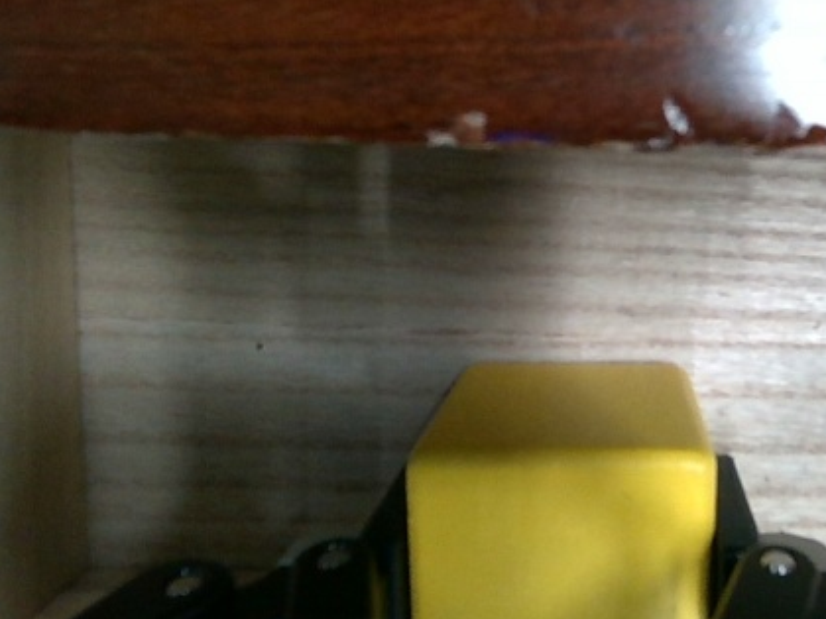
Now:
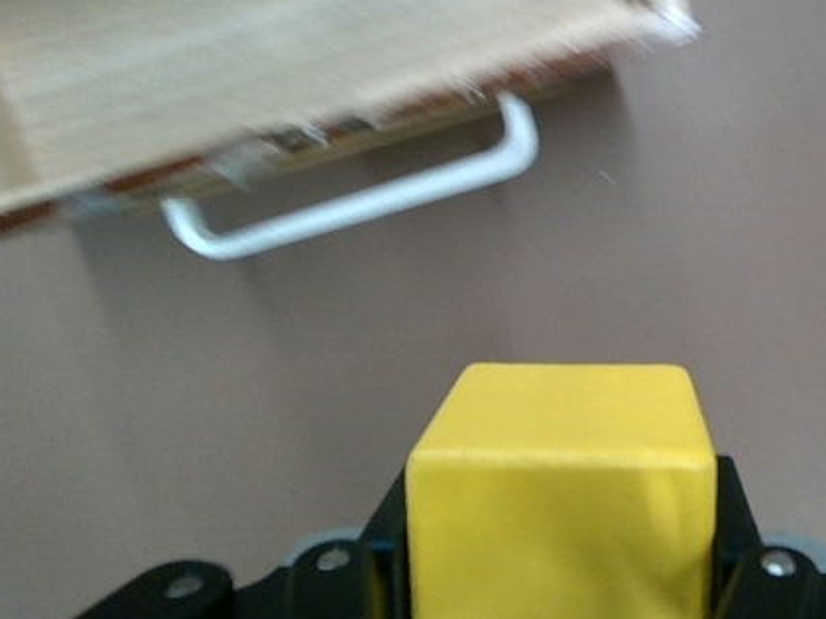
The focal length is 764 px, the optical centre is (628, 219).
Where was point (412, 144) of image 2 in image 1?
hidden
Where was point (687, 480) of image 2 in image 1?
moved
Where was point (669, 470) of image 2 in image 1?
moved
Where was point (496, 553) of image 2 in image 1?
moved
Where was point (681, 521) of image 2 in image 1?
moved
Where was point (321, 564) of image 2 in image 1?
on the gripper
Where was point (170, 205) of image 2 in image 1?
out of view
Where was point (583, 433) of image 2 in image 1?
moved
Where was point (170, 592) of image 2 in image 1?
on the gripper
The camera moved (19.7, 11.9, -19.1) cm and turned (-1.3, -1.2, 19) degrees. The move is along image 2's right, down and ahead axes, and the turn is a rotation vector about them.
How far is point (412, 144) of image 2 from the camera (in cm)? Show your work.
Match in image 1: hidden, so can't triangulate
Estimated depth ~ 48.2 cm
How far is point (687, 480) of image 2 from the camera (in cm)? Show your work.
Match in image 1: it moved, so can't triangulate
Estimated depth ~ 12.1 cm
